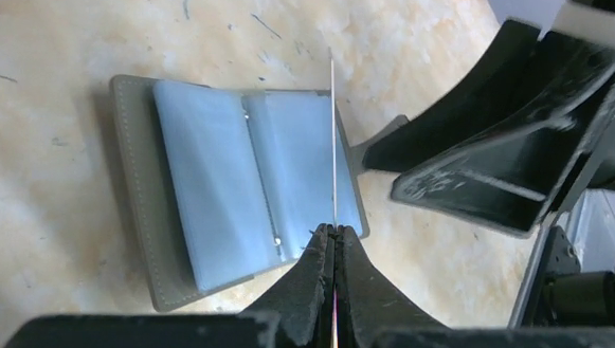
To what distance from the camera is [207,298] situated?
22.7 centimetres

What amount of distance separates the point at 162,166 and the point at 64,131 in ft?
0.146

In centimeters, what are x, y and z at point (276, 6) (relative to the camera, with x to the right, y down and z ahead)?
(-2.0, -11.2, 30.8)

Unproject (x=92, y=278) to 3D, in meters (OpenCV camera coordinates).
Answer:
(-0.090, 0.044, 0.196)

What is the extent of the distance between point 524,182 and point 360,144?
0.418 ft

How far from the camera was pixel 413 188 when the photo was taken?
0.218 m

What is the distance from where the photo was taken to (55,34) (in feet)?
0.689

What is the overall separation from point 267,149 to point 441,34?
0.281m

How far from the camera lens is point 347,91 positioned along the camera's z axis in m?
0.336

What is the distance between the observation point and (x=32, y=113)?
196 mm

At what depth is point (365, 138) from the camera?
0.337 meters

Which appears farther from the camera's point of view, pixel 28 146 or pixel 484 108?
pixel 484 108

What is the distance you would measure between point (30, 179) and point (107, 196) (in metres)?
0.030

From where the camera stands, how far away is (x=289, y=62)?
30.3 cm

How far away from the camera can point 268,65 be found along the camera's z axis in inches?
11.42

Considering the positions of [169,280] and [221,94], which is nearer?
[169,280]

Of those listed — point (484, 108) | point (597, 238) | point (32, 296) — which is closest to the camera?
point (32, 296)

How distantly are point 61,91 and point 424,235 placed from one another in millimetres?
265

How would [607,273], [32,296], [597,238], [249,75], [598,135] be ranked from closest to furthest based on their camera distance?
[32,296]
[598,135]
[249,75]
[607,273]
[597,238]

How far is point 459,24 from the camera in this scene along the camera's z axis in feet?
1.599

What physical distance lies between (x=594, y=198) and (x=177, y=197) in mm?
651

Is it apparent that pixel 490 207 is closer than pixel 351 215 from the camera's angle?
Yes

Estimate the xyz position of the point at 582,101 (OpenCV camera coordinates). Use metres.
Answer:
(0.125, -0.033, 0.199)
